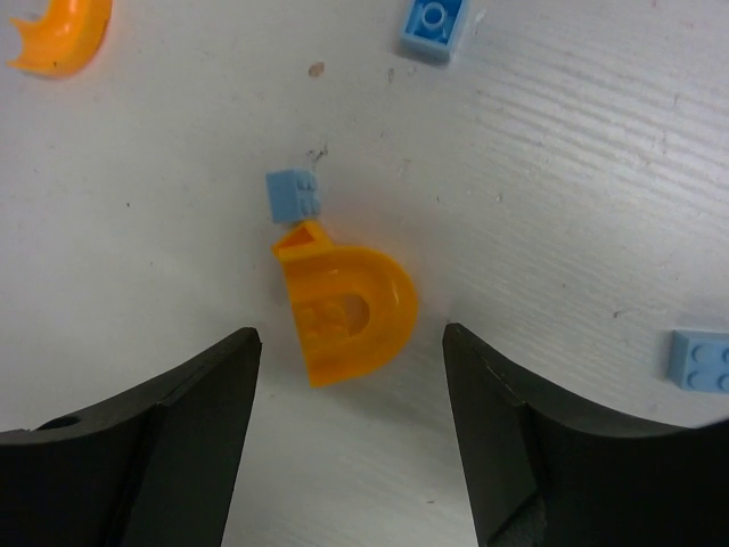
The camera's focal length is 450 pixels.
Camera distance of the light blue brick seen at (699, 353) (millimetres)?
128

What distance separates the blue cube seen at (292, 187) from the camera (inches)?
5.5

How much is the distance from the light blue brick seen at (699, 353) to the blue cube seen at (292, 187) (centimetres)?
12.9

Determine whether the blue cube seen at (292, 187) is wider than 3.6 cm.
Nope.

